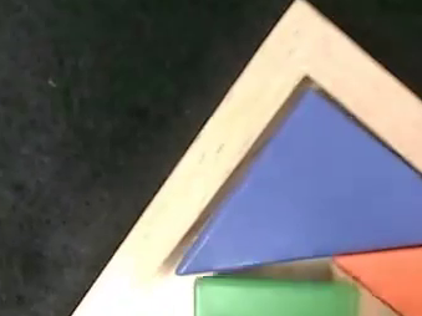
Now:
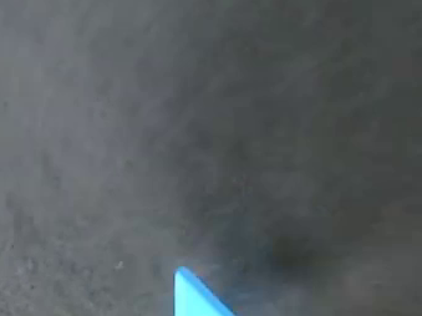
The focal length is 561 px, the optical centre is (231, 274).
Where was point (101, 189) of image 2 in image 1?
out of view
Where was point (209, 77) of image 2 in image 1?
out of view
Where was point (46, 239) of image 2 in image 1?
out of view
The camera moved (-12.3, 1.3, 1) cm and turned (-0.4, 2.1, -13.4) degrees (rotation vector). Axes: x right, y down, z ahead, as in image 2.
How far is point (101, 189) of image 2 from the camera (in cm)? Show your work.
Same point in image 1: out of view, so can't triangulate
Depth ≈ 15.0 cm
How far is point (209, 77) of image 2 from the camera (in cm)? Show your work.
Same point in image 1: out of view, so can't triangulate
Depth ≈ 13.9 cm
